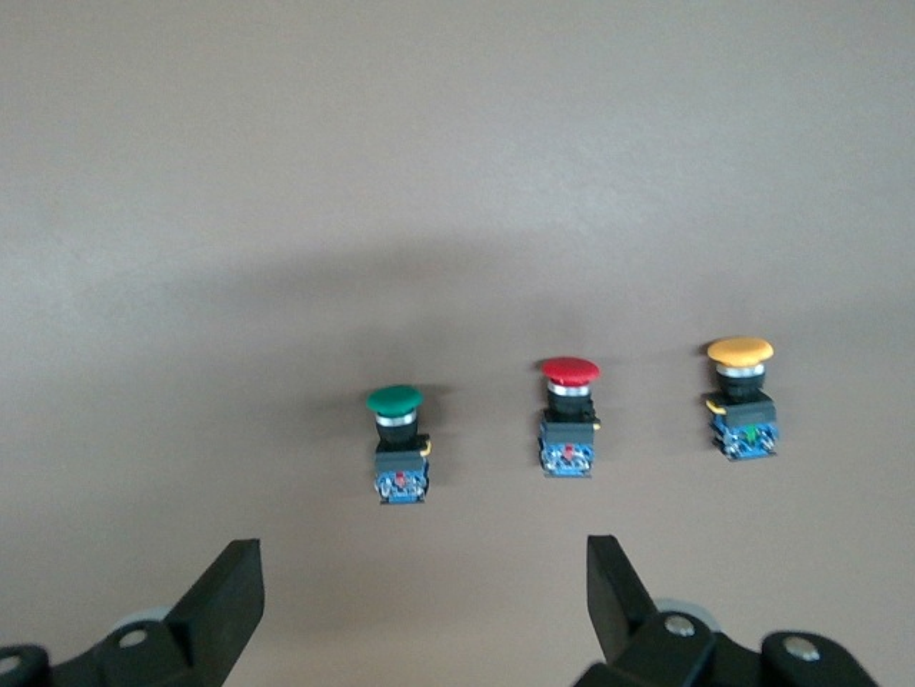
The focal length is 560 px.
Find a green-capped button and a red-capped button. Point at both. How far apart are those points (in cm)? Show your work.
Green-capped button: at (392, 401), depth ≈ 37.4 cm
Red-capped button: at (564, 371), depth ≈ 36.5 cm
Offset in the image plane ≈ 11.6 cm
Depth offset = 37.4 - 36.5 = 0.9 cm
Straight-line distance = √(offset in the image plane² + depth offset²) = √(11.6² + 0.9²) = 11.6 cm
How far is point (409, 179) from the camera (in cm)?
36.7
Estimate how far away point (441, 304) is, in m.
0.384
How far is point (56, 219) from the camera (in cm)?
38.1
